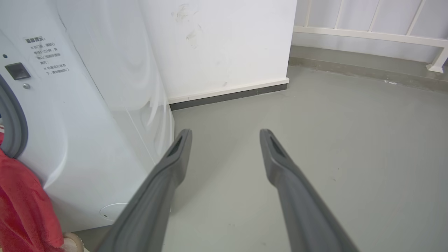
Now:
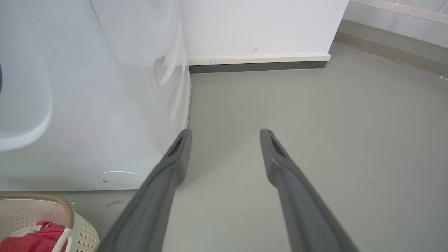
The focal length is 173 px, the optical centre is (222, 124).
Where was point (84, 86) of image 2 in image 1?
[91, 137]
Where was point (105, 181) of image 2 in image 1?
[105, 216]
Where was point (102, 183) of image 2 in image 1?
[102, 218]
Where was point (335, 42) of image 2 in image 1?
[293, 65]
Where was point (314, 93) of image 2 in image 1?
[280, 112]
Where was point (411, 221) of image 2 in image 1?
[373, 206]
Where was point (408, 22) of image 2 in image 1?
[351, 41]
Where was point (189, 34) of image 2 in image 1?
[167, 78]
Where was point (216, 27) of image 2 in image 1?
[189, 70]
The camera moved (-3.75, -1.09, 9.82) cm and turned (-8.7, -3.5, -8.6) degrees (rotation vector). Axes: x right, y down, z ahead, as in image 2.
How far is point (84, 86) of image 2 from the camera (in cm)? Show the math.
In image 1: (91, 137)
Lens distortion: small
Corrected for the turn = (91, 137) rotated by (8.7, 3.5, 8.6) degrees = (107, 92)
Parallax in x = 107 − 84 = 23 px
Pixels from centre = 107 − 222 = -115 px
Depth = (focal length × move right − pixels from centre × move ahead) ÷ parallax = (173 × (-3.75) − (-115) × 9.82) ÷ 23 = (-648.75 − (-1129.3)) ÷ 23 = 480.55 ÷ 23 = 20.9 cm
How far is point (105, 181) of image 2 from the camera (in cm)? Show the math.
In image 1: (105, 216)
Lens distortion: small
Corrected for the turn = (105, 216) rotated by (8.7, 3.5, 8.6) degrees = (117, 166)
Parallax in y = 166 − 181 = -15 px
Pixels from centre = 166 − 124 = 42 px
Depth = (focal length × move down − pixels from centre × move ahead) ÷ parallax = (173 × (-1.09) − 42 × 9.82) ÷ (-15) = (-188.57 − 412.44) ÷ (-15) = -601.01 ÷ (-15) = 40.1 cm
